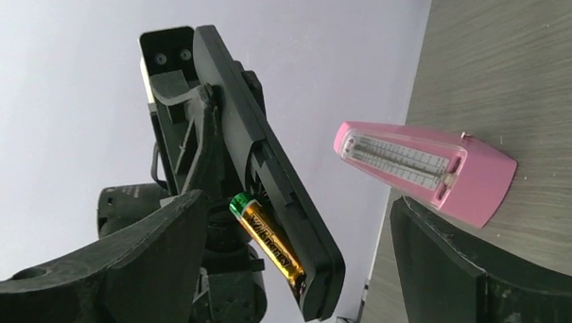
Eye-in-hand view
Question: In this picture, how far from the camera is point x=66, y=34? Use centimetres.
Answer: 67.6cm from the camera.

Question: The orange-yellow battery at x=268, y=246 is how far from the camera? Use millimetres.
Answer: Its depth is about 142mm.

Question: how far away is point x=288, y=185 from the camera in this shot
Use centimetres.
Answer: Point x=288, y=185 sits about 13.3cm away.

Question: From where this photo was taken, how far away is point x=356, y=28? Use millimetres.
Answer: Depth: 800mm.

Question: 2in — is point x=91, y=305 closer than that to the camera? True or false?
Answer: false

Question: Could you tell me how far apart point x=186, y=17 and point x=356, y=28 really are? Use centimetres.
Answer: Close to 32.4cm.

